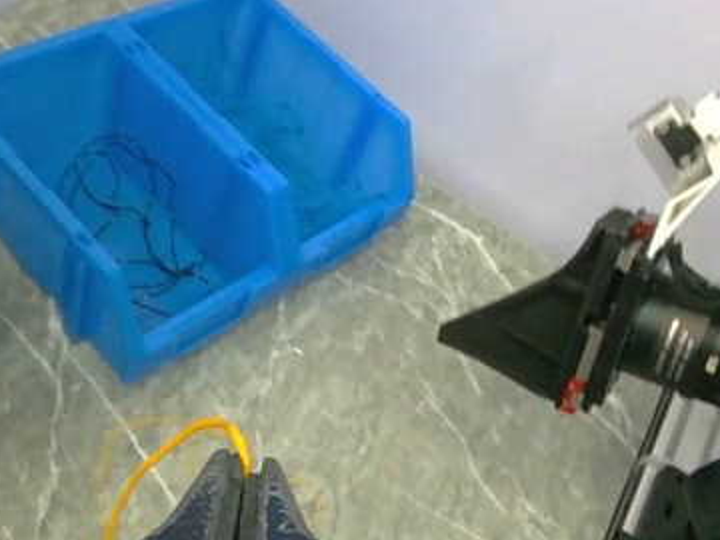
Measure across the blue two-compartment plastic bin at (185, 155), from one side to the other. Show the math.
Real size ≈ 24.9 cm
Edge pixels: (98, 24), (266, 299)
Apparent size = √((266 - 98)² + (299 - 24)²) = 322 px
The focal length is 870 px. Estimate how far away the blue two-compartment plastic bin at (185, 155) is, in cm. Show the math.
Depth = focal length × real size / apparent size = 870 × 24.9 / 322 = 67.3 cm
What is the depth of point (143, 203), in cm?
71.9
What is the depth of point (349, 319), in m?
0.722
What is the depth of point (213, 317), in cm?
62.5
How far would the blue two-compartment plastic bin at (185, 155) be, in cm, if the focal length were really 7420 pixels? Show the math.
Depth = focal length × real size / apparent size = 7420 × 24.9 / 322 = 573.8 cm
